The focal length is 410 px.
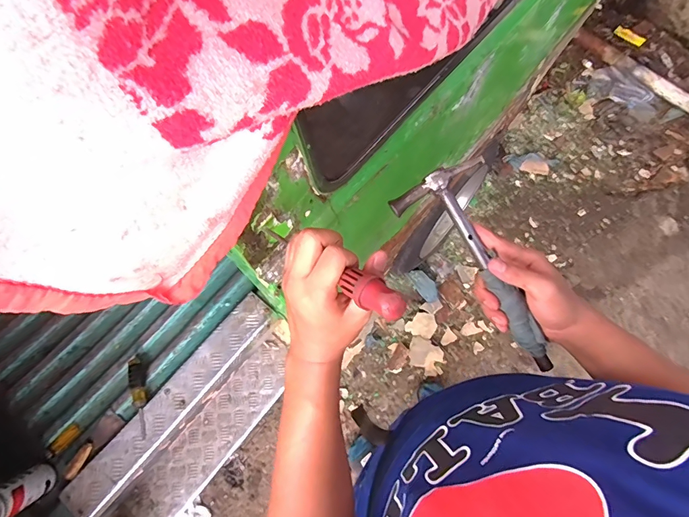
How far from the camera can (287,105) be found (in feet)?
0.87

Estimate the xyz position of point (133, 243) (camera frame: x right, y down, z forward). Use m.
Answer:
(-0.171, -0.012, 0.328)

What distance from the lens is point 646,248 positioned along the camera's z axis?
1.42 metres

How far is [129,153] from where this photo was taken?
0.970 feet

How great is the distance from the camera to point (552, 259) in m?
1.45

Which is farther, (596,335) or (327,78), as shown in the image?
(596,335)

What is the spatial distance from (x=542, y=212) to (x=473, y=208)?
0.25 metres

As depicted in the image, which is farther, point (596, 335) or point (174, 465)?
point (174, 465)

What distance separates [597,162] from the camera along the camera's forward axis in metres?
1.58

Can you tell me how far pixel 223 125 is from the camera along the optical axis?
0.798 feet

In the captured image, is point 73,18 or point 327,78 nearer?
point 73,18

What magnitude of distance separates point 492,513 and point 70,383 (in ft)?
3.31

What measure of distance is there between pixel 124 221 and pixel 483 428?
1.098 ft

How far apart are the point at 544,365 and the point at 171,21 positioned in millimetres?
463

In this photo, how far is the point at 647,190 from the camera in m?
1.51

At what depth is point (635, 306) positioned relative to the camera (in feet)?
4.48

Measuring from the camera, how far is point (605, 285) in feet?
4.58

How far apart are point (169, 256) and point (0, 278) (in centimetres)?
11.3

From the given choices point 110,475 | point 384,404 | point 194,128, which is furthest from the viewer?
point 384,404

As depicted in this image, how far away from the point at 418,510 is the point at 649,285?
1491 mm

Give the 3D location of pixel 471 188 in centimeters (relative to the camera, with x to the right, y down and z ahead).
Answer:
(42.5, -23.5, 135.6)

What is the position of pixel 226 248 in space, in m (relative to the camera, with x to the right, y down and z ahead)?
(-0.122, -0.011, 0.418)

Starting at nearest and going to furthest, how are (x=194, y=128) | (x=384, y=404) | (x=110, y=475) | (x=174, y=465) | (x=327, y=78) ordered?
(x=194, y=128) < (x=327, y=78) < (x=110, y=475) < (x=174, y=465) < (x=384, y=404)
